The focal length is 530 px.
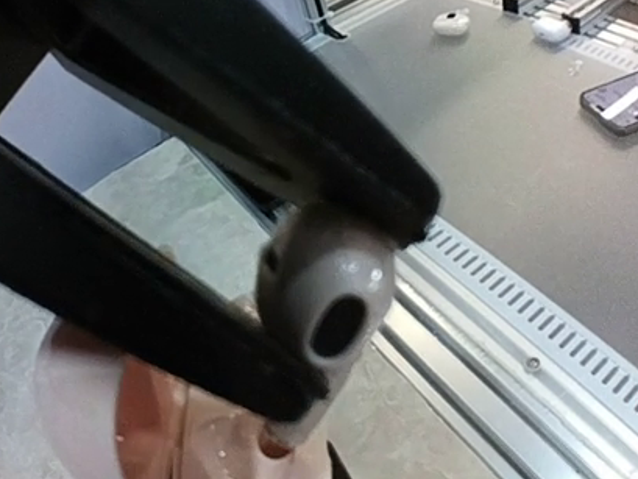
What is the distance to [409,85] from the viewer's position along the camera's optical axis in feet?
2.13

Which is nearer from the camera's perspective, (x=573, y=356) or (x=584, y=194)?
(x=573, y=356)

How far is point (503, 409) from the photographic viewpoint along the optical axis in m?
0.35

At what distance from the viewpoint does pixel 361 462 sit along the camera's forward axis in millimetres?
352

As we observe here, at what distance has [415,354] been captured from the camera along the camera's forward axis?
40.1 cm

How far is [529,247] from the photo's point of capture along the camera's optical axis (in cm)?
43.9

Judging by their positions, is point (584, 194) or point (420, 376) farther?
point (584, 194)

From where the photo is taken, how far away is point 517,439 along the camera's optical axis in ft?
1.10

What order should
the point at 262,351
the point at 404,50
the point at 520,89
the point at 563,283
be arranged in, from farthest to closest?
the point at 404,50 > the point at 520,89 > the point at 563,283 > the point at 262,351

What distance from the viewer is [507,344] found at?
385 mm

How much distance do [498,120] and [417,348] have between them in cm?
29.0

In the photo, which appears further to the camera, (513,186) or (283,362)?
(513,186)

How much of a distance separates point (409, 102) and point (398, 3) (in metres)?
0.30

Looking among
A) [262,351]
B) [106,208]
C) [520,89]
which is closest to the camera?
[262,351]

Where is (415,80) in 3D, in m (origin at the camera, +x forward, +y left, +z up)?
(0.653, -0.127, 0.200)

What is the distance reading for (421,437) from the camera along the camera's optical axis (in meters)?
0.35

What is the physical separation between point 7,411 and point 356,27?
0.72 m

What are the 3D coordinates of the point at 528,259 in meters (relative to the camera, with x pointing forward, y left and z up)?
(0.431, -0.178, -0.019)

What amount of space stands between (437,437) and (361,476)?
59mm

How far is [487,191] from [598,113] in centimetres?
16.4

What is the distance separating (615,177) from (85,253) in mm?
528

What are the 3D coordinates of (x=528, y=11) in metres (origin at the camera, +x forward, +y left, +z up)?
(0.707, -0.323, 0.330)

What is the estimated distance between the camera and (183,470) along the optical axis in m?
0.06
